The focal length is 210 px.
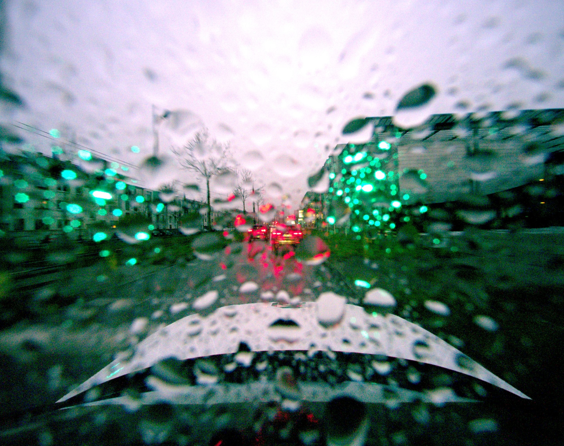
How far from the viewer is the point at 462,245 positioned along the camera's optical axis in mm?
10896

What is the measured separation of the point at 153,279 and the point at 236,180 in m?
24.1

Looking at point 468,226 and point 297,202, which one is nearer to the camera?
point 468,226

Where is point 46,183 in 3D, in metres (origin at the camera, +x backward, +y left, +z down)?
(-33.25, 37.67, -6.00)

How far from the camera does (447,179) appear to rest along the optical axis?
3438 cm

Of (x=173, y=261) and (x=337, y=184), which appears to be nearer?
(x=173, y=261)

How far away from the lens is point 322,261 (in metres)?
8.80

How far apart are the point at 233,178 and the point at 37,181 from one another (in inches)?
1215

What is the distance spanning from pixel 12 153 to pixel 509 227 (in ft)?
118

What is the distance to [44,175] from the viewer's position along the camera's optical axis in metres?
32.8

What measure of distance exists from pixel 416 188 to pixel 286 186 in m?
25.8

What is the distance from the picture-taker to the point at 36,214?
31632 millimetres

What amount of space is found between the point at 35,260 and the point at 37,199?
32.8m

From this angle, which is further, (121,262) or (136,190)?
(136,190)

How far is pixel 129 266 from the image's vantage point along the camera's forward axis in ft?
27.4

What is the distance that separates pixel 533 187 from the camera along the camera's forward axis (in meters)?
40.0

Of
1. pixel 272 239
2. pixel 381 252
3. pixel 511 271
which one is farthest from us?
pixel 272 239

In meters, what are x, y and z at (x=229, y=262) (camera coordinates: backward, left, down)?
(-8.69, 2.31, 1.67)

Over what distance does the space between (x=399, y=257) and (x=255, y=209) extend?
28.6 meters

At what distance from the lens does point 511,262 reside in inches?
260

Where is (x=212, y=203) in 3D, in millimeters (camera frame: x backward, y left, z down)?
(-15942, 5546, -1323)

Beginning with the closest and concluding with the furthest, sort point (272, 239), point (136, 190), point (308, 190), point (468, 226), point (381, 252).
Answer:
point (381, 252)
point (272, 239)
point (468, 226)
point (308, 190)
point (136, 190)

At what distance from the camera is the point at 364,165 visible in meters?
6.11
